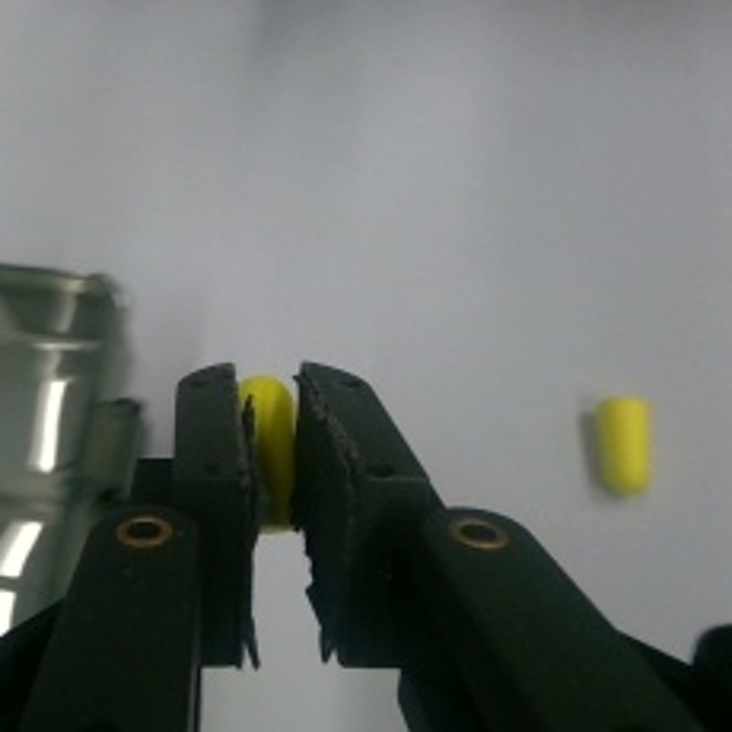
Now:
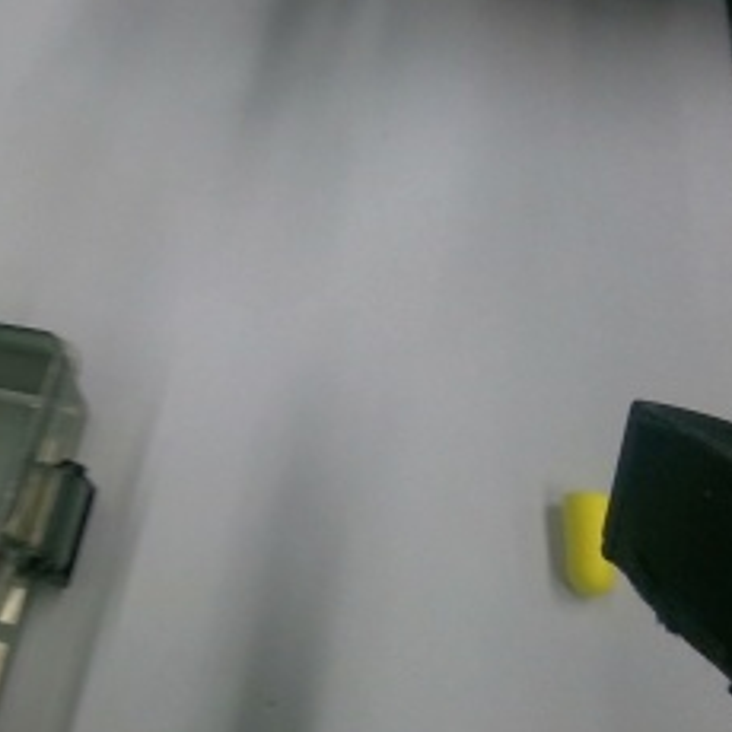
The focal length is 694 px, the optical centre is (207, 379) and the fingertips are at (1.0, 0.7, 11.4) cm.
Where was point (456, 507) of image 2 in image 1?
[496, 421]
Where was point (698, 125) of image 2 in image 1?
[716, 53]
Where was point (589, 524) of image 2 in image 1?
[625, 429]
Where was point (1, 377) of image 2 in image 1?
[50, 323]
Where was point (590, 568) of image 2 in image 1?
[629, 469]
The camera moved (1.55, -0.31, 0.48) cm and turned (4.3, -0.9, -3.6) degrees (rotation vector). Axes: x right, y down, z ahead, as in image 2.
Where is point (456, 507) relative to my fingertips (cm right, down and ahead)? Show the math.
Match in image 1: (496, 421)
Lens distortion: small
Without the rotation = (496, 421) rotated by (-4.3, 0.9, 3.6) degrees = (506, 493)
Disparity in x = 506 - 456 = 50 px
Pixels from centre = 506 - 207 = 299 px
Depth = (focal length × move right - pixels from centre × move ahead) / disparity = (694 × 1.55 - 299 × 0.48) / 50 = (1075.7 - 143.52) / 50 = 932.18 / 50 = 18.6 cm
Right of the camera = (x - centre x) × depth / focal length = (456 - 207) × 18.6 / 694 = 6.7 cm
Down from the camera = (y - centre y) × depth / focal length = (507 - 379) × 18.6 / 694 = 3.4 cm
From the fingertips = (right, down, depth) - fingertips = (6.7, 3.4, 18.6) - (1.0, 0.7, 11.4) = (5.7, 2.7, 7.2) cm
If I closed now, would that point be between the fingertips? no
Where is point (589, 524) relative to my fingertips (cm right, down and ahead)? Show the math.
Match in image 1: (625, 429)
Lens distortion: small
Without the rotation = (625, 429) rotated by (-4.3, 0.9, 3.6) degrees = (638, 510)
Disparity in x = 638 - 589 = 49 px
Pixels from centre = 638 - 207 = 431 px
Depth = (focal length × move right - pixels from centre × move ahead) / disparity = (694 × 1.55 - 431 × 0.48) / 49 = (1075.7 - 206.88) / 49 = 868.82 / 49 = 17.7 cm
Right of the camera = (x - centre x) × depth / focal length = (589 - 207) × 17.7 / 694 = 9.7 cm
Down from the camera = (y - centre y) × depth / focal length = (524 - 379) × 17.7 / 694 = 3.7 cm
From the fingertips = (right, down, depth) - fingertips = (9.7, 3.7, 17.7) - (1.0, 0.7, 11.4) = (8.7, 3.0, 6.3) cm
If I closed now, would that point be between the fingertips? no
